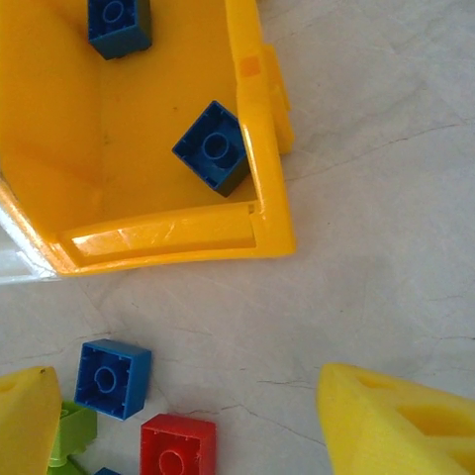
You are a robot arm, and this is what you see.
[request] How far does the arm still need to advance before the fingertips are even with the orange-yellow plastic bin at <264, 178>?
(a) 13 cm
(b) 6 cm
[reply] b
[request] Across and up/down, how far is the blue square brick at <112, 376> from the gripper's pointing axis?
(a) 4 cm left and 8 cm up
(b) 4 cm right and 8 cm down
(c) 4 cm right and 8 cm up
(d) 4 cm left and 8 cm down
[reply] d
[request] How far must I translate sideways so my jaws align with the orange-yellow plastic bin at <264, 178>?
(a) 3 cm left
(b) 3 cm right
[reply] b
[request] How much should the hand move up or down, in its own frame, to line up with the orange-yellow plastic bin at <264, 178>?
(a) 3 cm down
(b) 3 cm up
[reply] b
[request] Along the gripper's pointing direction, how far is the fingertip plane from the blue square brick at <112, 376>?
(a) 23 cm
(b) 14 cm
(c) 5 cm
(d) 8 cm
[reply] d
